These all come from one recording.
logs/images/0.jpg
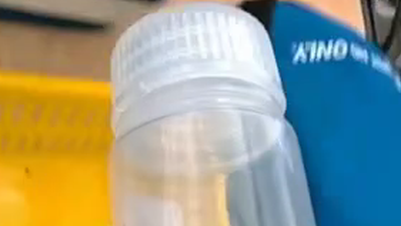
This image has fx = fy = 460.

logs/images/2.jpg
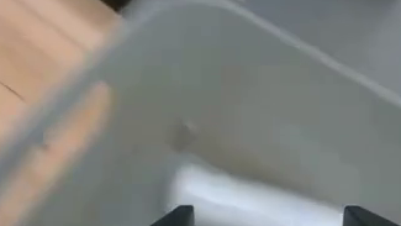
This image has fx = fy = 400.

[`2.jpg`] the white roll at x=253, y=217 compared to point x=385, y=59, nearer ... The white roll at x=253, y=217.
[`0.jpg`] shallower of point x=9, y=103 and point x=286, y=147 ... Point x=286, y=147.
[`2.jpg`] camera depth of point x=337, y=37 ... 69 inches.
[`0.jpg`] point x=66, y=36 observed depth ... 9 inches.
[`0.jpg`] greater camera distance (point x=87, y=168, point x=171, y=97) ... Point x=87, y=168.
